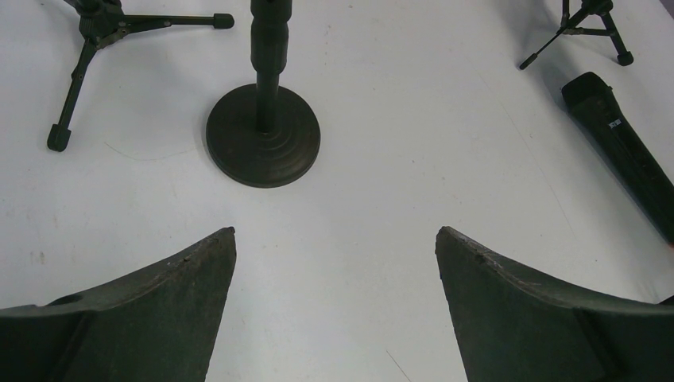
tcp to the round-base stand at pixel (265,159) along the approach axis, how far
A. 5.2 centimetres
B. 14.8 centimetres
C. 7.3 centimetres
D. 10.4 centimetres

B

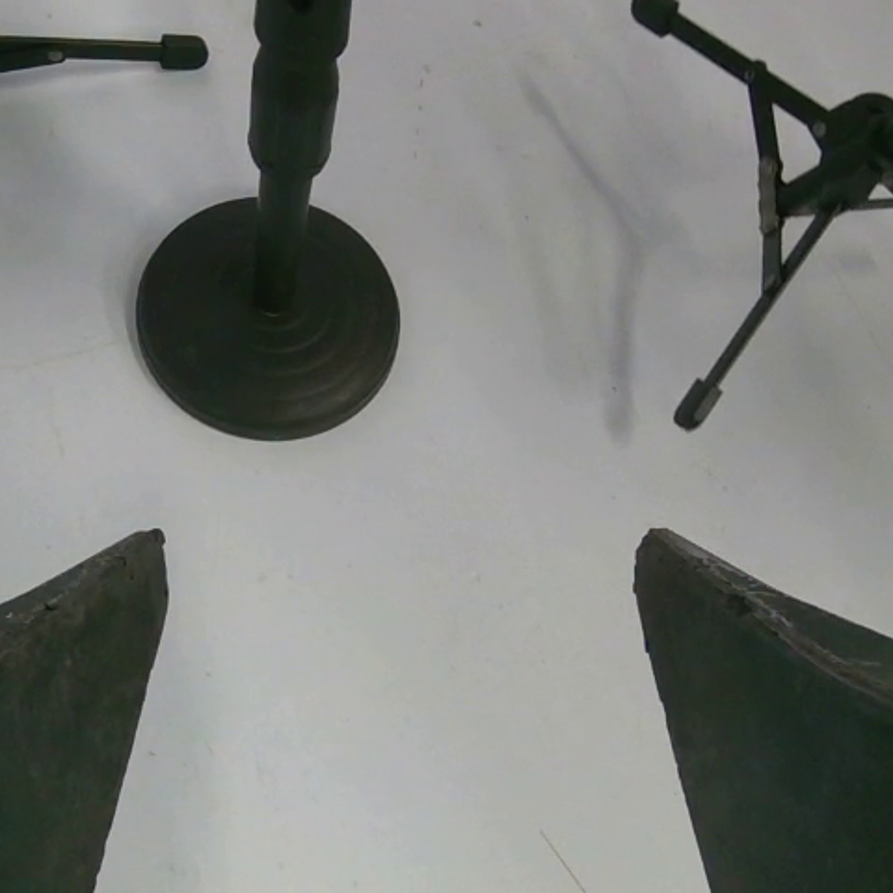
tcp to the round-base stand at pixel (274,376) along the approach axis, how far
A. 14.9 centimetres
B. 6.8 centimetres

A

